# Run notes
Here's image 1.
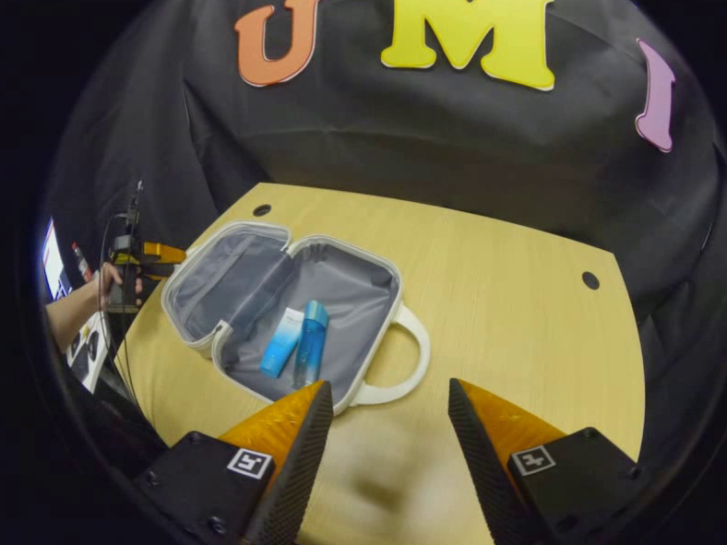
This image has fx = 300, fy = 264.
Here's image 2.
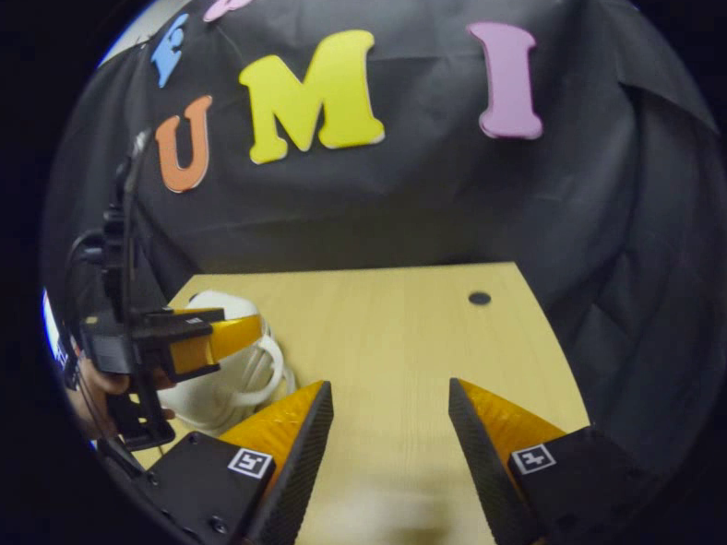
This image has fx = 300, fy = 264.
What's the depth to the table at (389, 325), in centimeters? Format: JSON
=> {"value_cm": 60.1}
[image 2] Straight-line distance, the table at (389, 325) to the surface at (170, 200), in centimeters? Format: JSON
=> {"value_cm": 86.8}
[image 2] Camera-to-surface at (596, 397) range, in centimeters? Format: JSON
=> {"value_cm": 74.7}
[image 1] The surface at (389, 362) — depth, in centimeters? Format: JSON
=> {"value_cm": 41.8}
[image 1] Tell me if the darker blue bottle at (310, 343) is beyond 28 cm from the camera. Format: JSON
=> {"value": true}
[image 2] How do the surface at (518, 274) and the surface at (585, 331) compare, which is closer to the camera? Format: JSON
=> {"value": "surface at (518, 274)"}
